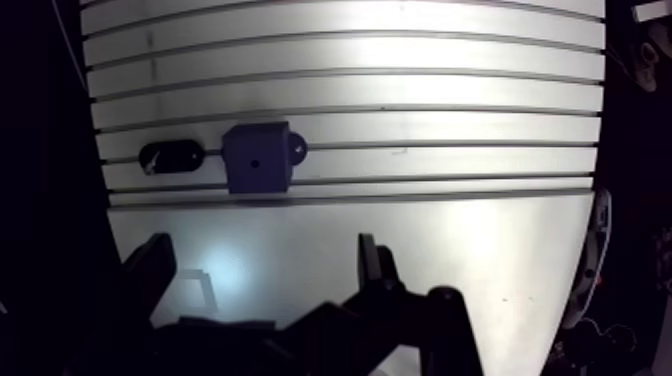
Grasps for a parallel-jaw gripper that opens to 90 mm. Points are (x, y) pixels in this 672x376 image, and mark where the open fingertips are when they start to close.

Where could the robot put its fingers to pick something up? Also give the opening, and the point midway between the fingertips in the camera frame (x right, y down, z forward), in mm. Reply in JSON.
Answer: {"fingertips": [[157, 142], [160, 184]], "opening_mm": 63, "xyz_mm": [-246, -50, 506]}

